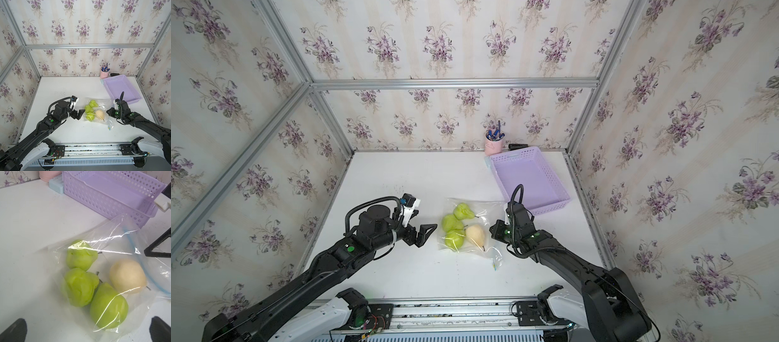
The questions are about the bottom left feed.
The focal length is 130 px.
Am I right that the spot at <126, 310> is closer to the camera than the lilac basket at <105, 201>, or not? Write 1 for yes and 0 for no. 1
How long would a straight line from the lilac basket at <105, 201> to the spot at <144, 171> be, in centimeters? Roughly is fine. About 45 centimeters, straight-line.
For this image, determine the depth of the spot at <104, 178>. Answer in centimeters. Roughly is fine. Approximately 59 centimeters.
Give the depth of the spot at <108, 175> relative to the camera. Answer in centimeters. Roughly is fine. About 58 centimeters from the camera.
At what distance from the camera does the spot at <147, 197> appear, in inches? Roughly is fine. About 21 inches from the camera.
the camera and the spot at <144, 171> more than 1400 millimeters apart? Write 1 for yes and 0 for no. 0
